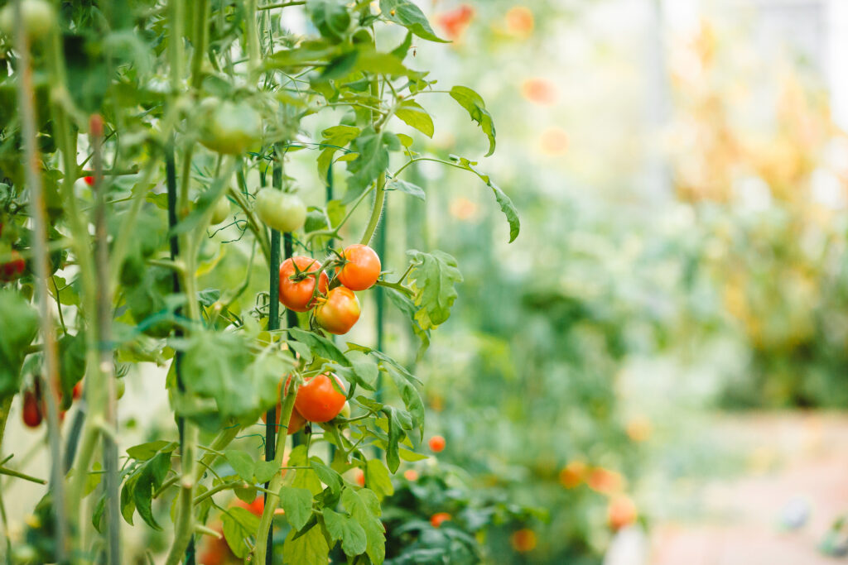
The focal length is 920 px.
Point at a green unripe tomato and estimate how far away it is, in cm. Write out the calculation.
Position in the image: (228, 126)
Opposite edges: (200, 116), (261, 136)
Size in pixels = √((261 − 200)² + (136 − 116)²) = 64 px
Physical size ≈ 5.7 cm
Distance = focal length × physical size / size in pixels = 920 × 5.7 / 64 = 81.9 cm
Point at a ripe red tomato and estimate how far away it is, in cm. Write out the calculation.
Position in the image: (301, 286)
Opposite edges: (296, 311), (305, 256)
Size in pixels = √((305 − 296)² + (311 − 256)²) = 56 px
Physical size ≈ 6.1 cm
Distance = focal length × physical size / size in pixels = 920 × 6.1 / 56 = 100.2 cm
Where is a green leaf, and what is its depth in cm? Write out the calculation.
Position in the image: (498, 196)
Opposite edges: (455, 155), (520, 231)
Size in pixels = √((520 − 455)² + (231 − 155)²) = 100 px
Physical size ≈ 11.1 cm
Distance = focal length × physical size / size in pixels = 920 × 11.1 / 100 = 102.1 cm
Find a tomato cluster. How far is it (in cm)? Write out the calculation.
Position in the image: (327, 292)
Opposite edges: (280, 301), (379, 271)
Size in pixels = √((379 − 280)² + (301 − 271)²) = 103 px
Physical size ≈ 11.4 cm
Distance = focal length × physical size / size in pixels = 920 × 11.4 / 103 = 101.8 cm
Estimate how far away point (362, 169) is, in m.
0.926
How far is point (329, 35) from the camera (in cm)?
88.5
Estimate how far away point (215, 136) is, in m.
0.804
